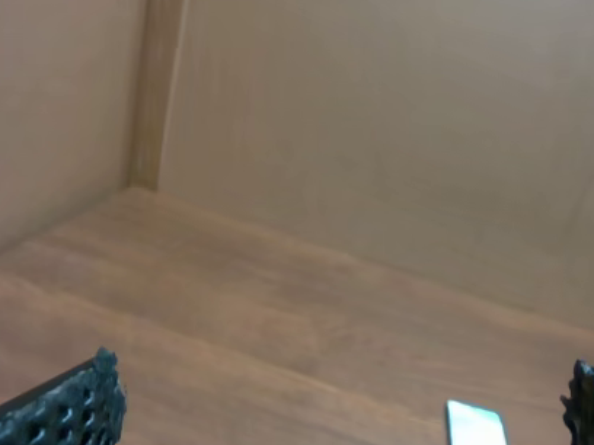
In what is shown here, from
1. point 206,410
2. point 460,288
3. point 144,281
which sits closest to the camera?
point 206,410

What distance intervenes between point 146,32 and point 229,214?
387mm

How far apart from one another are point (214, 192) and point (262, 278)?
275mm

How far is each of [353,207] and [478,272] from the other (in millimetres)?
284

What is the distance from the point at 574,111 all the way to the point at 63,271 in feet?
2.840

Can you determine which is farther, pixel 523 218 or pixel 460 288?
pixel 460 288

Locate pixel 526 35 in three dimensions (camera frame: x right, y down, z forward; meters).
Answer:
(0.384, -0.315, 0.751)

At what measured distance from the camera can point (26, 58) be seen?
0.721 metres

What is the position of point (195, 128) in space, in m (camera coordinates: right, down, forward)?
(-0.201, -0.190, 0.980)

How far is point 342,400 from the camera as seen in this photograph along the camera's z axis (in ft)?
2.000

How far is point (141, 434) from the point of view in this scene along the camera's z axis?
0.519 meters

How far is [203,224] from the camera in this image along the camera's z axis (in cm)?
95.5

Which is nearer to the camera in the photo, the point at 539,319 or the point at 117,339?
the point at 117,339

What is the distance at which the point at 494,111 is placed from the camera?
0.806m

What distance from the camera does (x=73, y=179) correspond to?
89.7 centimetres

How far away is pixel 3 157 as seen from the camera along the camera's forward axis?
2.412 ft

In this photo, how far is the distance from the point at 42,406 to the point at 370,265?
886 mm

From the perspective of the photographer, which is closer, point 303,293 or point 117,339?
point 117,339

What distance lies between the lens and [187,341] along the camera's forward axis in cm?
65.7

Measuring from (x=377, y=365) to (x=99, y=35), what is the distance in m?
0.724

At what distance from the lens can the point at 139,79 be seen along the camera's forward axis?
0.980 meters

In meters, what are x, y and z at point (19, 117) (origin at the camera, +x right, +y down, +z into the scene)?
(-0.405, -0.156, 0.738)

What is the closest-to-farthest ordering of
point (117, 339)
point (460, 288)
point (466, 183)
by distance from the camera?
point (117, 339), point (466, 183), point (460, 288)
